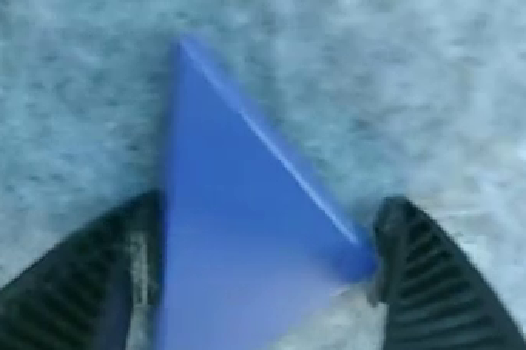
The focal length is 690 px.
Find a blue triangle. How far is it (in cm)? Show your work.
Pixel: (225, 179)
Edge pixels: (162, 225), (367, 235)
Size in the image = sqrt((367 - 162)^2 + (235 - 225)^2) = 205 px
Actual size ≈ 3.1 cm
Distance from the camera = focal length * actual size / size in the image = 690 * 3.1 / 205 = 10.4 cm
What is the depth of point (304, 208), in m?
0.103
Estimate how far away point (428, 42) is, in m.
0.103
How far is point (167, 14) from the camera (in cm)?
10.2
